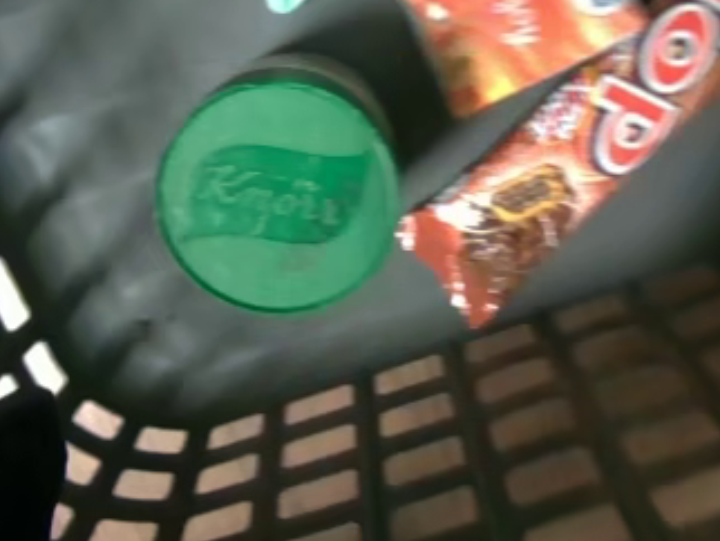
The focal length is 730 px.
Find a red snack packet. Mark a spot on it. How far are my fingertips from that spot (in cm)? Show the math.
Where the fingertips would meet: pixel (396, 429), depth ~ 9.5 cm
Red snack packet: pixel (495, 224), depth ~ 27.3 cm
Forward = object depth - fingertip depth = 27.3 - 9.5 = 17.8 cm
Right of the fingertips ~ 3.5 cm
Down from the fingertips ~ -1.4 cm
Distance = sqrt(forward**2 + right**2 + down**2) = sqrt(17.8**2 + 3.5**2 + (-1.4)**2) = 18.2 cm
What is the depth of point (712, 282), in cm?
26.9
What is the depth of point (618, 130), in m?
0.264
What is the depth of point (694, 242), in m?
0.288
